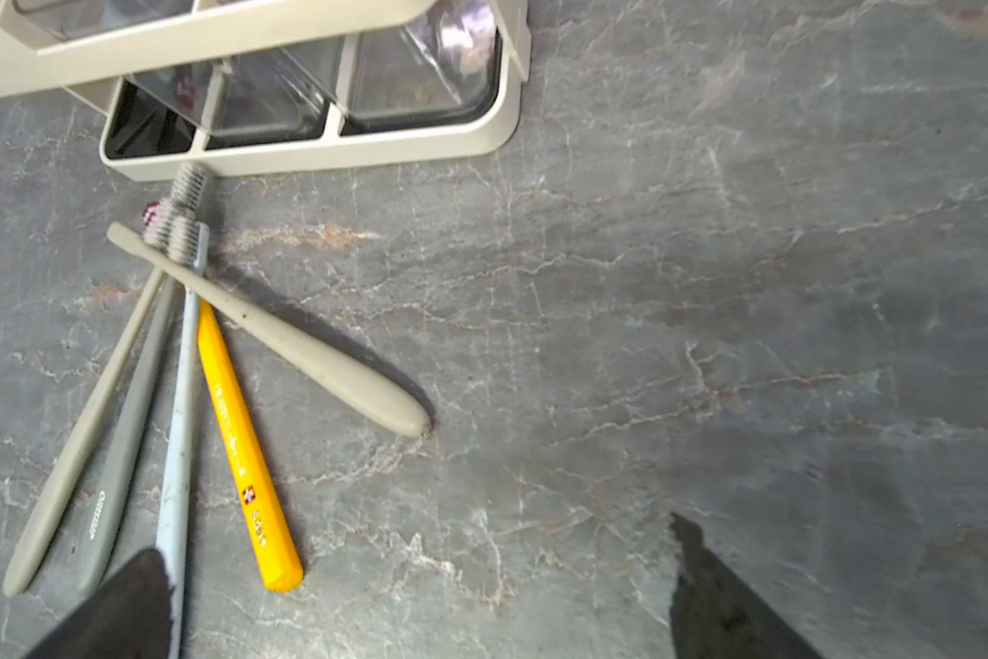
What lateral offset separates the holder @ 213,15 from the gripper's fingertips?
Left: 6.4 cm.
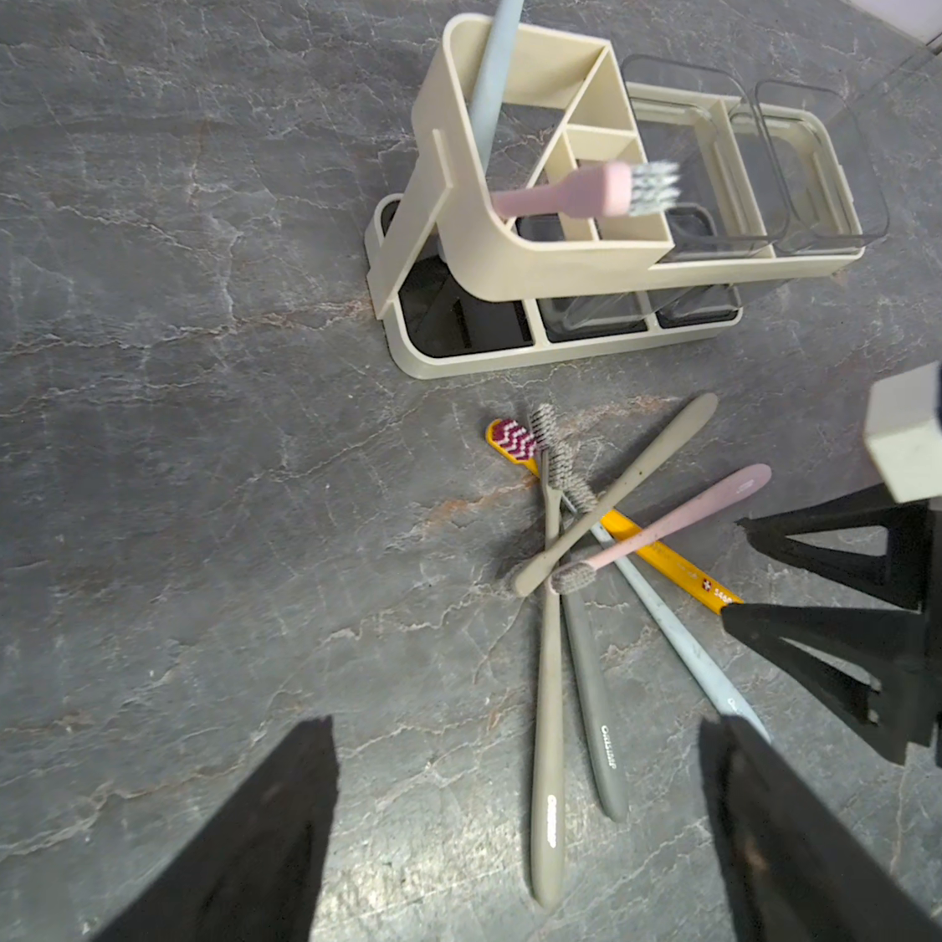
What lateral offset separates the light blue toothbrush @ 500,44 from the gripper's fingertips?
Left: 0.3 cm.
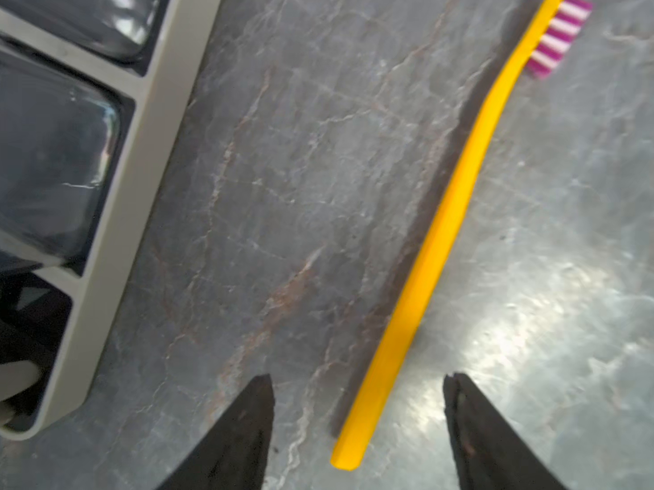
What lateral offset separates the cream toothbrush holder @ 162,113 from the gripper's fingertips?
Left: 7.5 cm.
